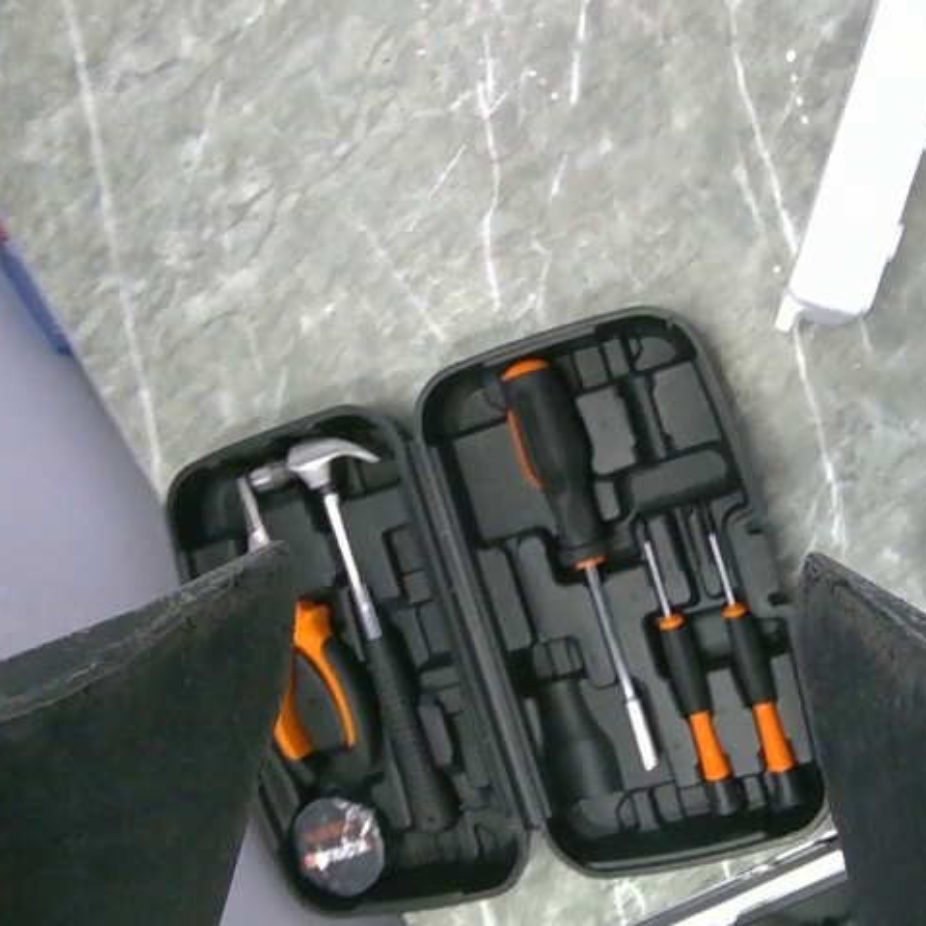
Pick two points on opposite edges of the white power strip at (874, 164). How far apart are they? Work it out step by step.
Physical span ≈ 3.1 cm
Opposite edges: (831, 150), (914, 177)
Apparent span = √((914 − 831)² + (177 − 150)²) = 87 px
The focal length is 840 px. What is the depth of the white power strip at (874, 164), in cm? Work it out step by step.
Distance from the camera = focal length × physical span ÷ apparent span = 840 × 3.1 ÷ 87 = 29.9 cm
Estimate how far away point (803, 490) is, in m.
0.391
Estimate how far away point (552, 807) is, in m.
0.405
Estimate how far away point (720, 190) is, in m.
0.388
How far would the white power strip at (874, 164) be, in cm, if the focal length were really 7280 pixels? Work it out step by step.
Distance from the camera = focal length × physical span ÷ apparent span = 7280 × 3.1 ÷ 87 = 259.4 cm
